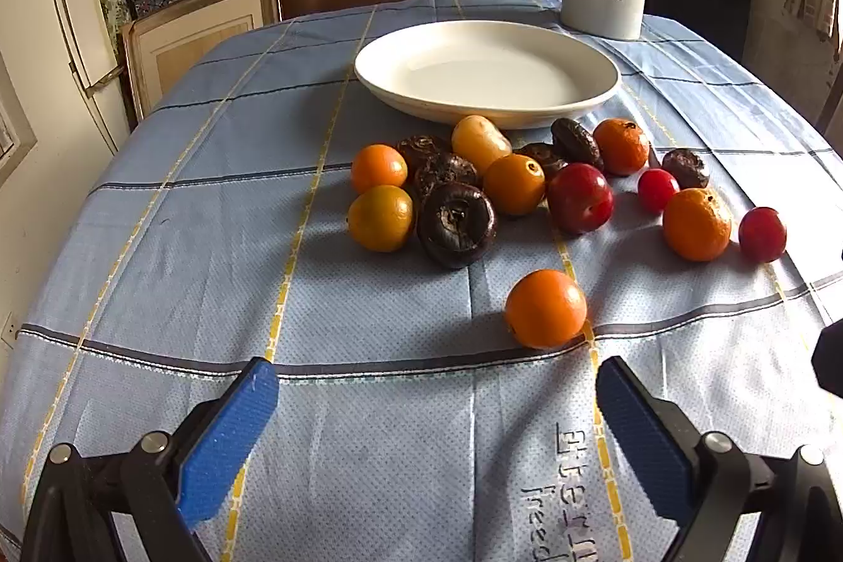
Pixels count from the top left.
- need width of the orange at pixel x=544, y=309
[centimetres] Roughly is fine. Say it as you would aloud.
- Four centimetres
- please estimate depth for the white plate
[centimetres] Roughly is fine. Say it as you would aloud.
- Thirty-seven centimetres
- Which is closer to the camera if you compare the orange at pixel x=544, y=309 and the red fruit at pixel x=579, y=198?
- The orange
